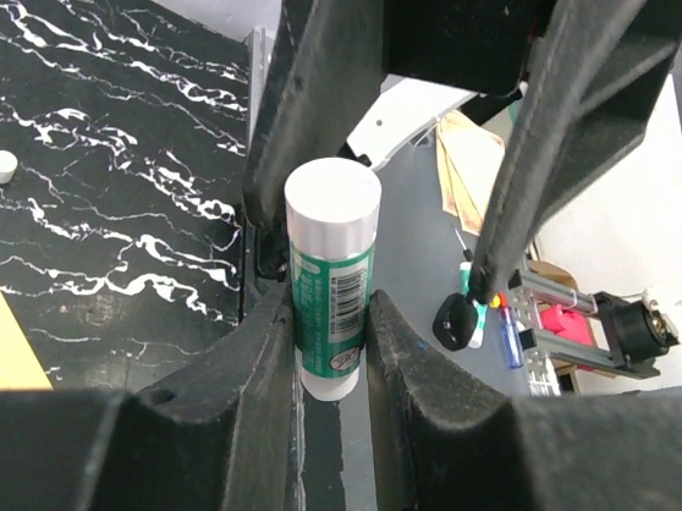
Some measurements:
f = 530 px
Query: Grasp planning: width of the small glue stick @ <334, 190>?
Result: 18 millimetres
